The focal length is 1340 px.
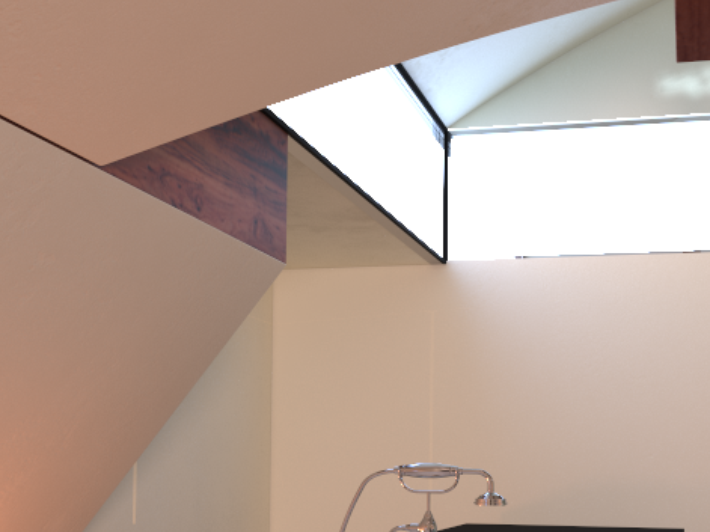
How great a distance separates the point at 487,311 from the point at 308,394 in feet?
2.93

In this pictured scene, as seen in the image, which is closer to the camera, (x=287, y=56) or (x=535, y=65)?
(x=287, y=56)

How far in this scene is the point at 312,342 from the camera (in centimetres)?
612

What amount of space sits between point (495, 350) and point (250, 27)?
3756mm

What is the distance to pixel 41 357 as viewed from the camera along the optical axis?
9.09 feet

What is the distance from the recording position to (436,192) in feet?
20.0

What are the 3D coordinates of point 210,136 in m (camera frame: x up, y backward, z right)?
(0.29, -3.10, -0.33)

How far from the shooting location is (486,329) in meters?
5.93

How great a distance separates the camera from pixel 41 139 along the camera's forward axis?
2.28 meters

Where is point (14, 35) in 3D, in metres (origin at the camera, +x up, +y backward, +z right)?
(0.33, -1.96, -0.49)

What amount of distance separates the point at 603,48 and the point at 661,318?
4.00ft

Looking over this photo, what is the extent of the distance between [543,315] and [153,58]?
3869mm

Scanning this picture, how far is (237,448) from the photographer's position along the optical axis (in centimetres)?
562

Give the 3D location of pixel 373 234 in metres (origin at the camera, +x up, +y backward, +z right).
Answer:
(0.12, -5.28, 0.07)

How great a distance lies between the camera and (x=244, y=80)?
2490mm

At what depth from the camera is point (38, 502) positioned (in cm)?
326

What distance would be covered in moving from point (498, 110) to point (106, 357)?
3.41 m

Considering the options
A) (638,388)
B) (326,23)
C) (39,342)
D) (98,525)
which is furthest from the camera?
(638,388)

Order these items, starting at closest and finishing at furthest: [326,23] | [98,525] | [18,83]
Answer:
[18,83] → [326,23] → [98,525]

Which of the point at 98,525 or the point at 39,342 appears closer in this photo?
the point at 39,342

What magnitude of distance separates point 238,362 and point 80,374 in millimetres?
2705

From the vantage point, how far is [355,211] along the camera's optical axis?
190 inches
